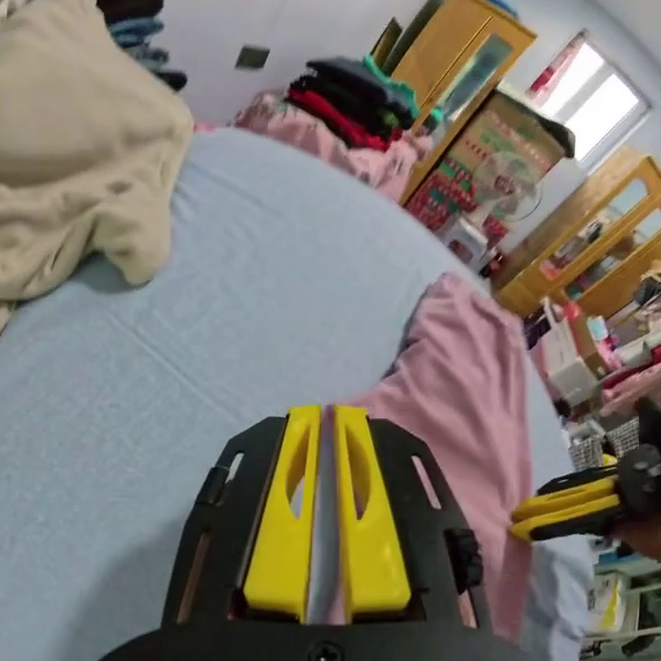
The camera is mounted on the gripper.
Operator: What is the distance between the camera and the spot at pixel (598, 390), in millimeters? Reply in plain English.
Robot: Seen from the camera, the spot at pixel (598, 390) lies at a depth of 1648mm.
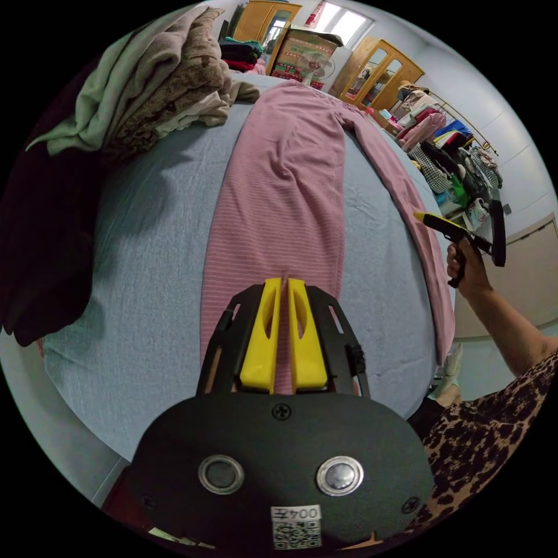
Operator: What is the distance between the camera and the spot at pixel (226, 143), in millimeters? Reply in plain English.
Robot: Seen from the camera, the spot at pixel (226, 143) lies at a depth of 214mm.
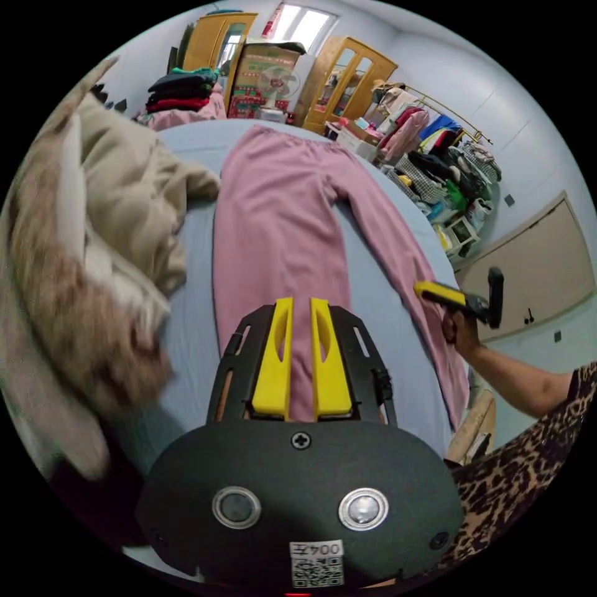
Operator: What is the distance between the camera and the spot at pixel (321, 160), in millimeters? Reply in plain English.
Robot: Seen from the camera, the spot at pixel (321, 160) lies at a depth of 410mm.
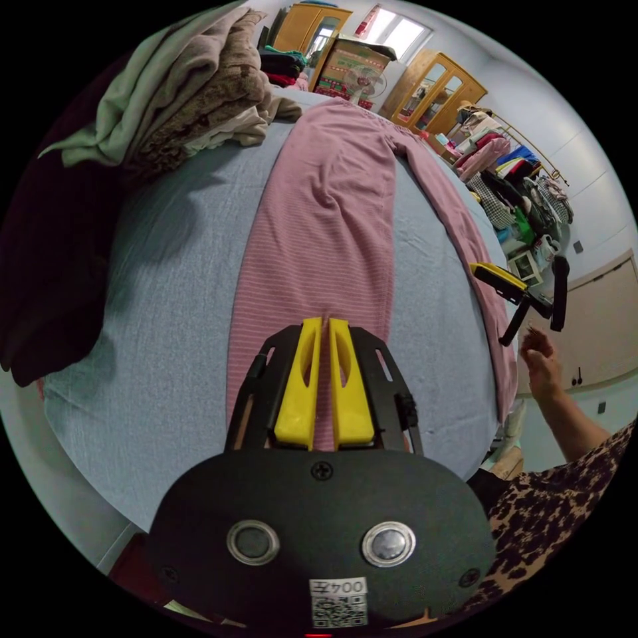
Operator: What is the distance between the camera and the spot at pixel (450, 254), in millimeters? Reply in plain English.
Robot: Seen from the camera, the spot at pixel (450, 254) lies at a depth of 299mm.
